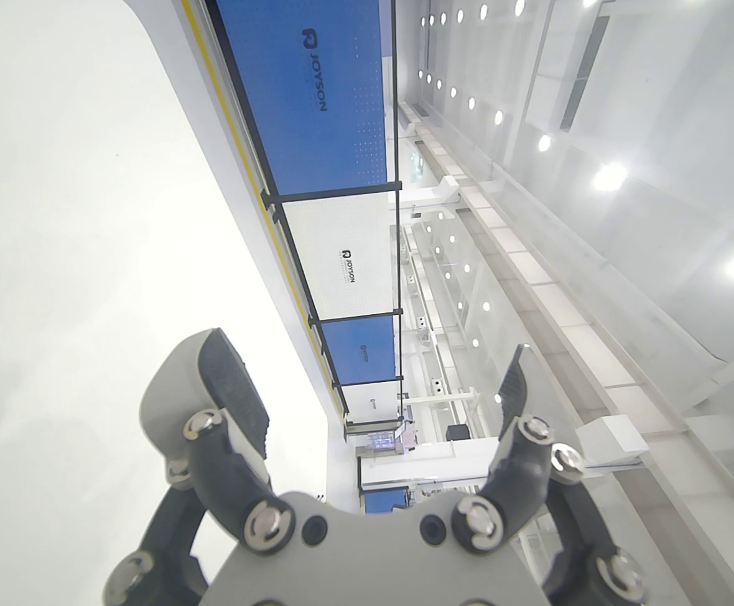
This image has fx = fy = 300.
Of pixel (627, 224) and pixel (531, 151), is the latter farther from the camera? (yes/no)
yes
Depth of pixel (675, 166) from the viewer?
7.3 ft
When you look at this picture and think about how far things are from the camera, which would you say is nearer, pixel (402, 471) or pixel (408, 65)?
pixel (402, 471)
